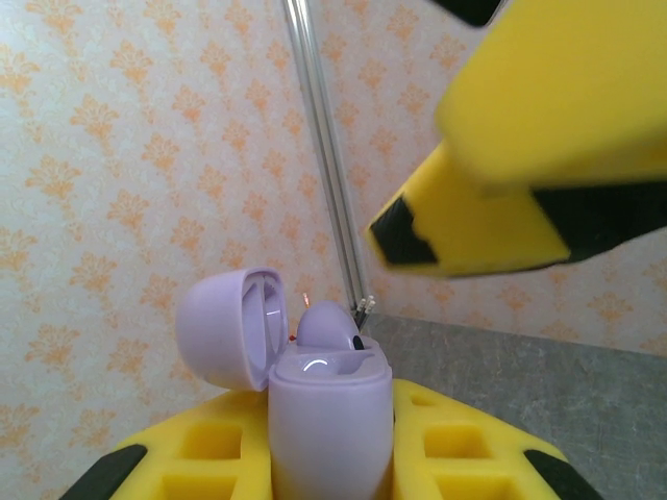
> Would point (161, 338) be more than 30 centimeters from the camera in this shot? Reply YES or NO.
YES
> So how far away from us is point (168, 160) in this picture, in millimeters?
593
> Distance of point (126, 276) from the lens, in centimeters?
55.1
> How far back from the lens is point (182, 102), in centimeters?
60.6
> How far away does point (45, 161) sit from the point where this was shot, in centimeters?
47.4
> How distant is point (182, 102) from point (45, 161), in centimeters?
21.0
